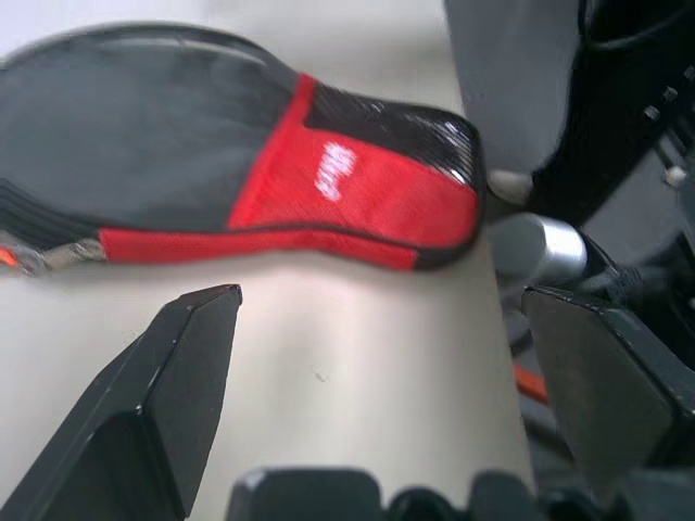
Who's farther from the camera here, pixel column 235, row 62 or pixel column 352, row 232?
I'd go with pixel column 235, row 62.
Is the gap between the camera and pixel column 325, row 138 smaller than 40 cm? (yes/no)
Yes.
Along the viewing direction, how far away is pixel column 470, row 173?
Maybe 23.1 cm.
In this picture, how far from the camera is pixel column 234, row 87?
It's about 25.1 cm away.
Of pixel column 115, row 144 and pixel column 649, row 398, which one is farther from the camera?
Pixel column 115, row 144 is further away.
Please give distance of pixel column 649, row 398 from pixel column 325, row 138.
About 19.7 cm apart.
